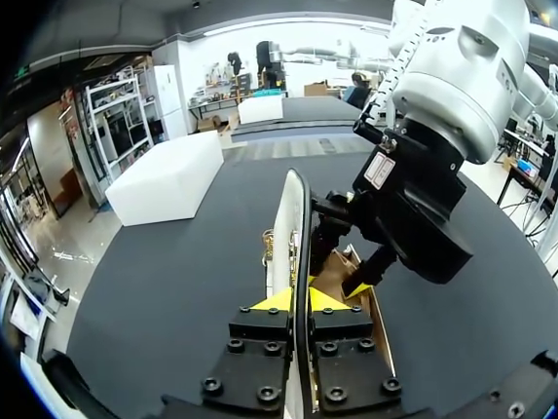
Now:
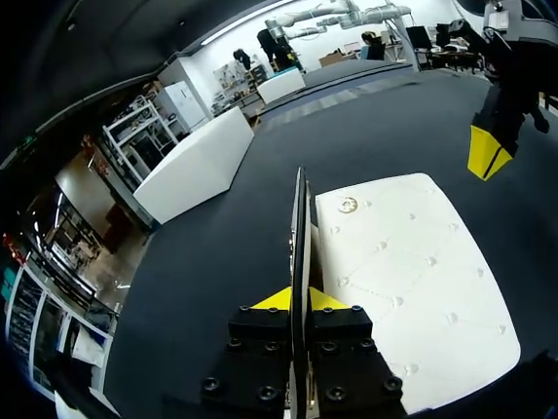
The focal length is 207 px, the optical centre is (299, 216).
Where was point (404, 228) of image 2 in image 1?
hidden
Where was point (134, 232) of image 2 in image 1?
[82, 204]
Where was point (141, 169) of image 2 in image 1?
[107, 144]
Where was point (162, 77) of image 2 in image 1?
[155, 54]
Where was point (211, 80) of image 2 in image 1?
[198, 73]
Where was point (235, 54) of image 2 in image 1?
[229, 55]
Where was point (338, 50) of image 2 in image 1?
[325, 81]
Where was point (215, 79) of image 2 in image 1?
[202, 73]
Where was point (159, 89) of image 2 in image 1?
[149, 65]
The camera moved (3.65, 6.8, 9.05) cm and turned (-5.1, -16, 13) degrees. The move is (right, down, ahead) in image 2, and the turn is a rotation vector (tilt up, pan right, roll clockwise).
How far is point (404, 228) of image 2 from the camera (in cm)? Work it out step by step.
In image 1: hidden, so can't triangulate
Estimated depth ~ 14.9 cm
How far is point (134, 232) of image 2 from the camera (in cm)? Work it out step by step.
In image 1: (82, 204)
Lens distortion: too large to triangulate
Estimated depth ~ 304.7 cm
